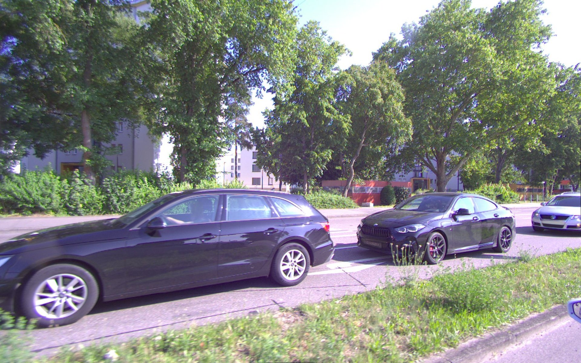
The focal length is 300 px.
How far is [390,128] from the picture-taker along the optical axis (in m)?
23.1

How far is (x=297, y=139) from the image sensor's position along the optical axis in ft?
69.3

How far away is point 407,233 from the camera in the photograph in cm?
582

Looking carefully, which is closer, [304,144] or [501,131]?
[304,144]

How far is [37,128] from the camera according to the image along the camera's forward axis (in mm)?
15377

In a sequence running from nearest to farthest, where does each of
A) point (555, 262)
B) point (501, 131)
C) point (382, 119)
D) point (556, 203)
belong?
point (555, 262), point (556, 203), point (382, 119), point (501, 131)

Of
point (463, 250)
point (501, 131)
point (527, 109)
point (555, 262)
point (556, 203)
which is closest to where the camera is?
point (555, 262)

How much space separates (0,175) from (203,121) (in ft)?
30.5

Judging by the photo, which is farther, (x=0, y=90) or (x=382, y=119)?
(x=382, y=119)

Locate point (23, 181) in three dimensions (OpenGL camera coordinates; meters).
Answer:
(-11.79, 0.10, -13.05)

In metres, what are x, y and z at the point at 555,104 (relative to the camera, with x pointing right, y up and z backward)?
(23.29, 6.77, -26.36)

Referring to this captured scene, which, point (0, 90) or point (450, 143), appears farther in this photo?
point (450, 143)

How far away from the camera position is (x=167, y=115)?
15647 mm

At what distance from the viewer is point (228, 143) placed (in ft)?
63.7

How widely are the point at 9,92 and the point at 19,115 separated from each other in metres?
1.07

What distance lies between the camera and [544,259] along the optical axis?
5679 mm

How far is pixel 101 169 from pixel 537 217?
19672 millimetres

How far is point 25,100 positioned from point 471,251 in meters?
21.3

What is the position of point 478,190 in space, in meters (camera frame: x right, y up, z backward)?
(19.45, -0.65, -31.19)

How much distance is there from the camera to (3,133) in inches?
572

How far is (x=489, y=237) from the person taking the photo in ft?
23.7

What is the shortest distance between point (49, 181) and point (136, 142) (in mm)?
25240

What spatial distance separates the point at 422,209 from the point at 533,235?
18.7 ft
